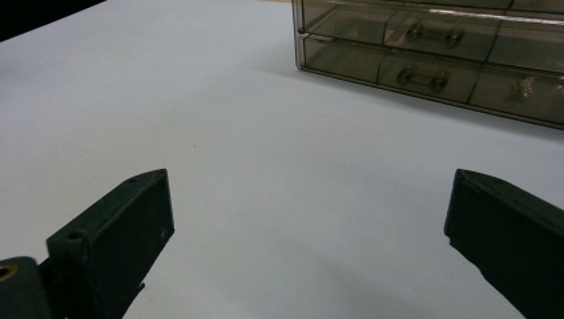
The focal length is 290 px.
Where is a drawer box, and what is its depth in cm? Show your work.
Position in the image: (439, 77)
Edge pixels: (380, 67), (474, 84)
Size in pixels = sqrt((474 - 380)**2 + (84 - 67)**2) = 96 px
Physical size ~ 6.8 cm
Distance from the camera = focal length * physical size / size in pixels = 290 * 6.8 / 96 = 20.5 cm
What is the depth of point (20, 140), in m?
0.260
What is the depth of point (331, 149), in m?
0.206
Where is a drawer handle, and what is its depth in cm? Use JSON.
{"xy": [451, 36], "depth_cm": 19.3}
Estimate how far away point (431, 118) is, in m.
0.216
